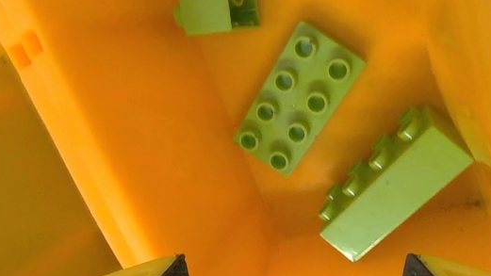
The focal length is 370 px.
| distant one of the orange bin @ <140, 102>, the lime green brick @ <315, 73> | lime green brick |
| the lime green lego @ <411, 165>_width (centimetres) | 2.5 |
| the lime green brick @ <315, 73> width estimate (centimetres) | 3.1 |
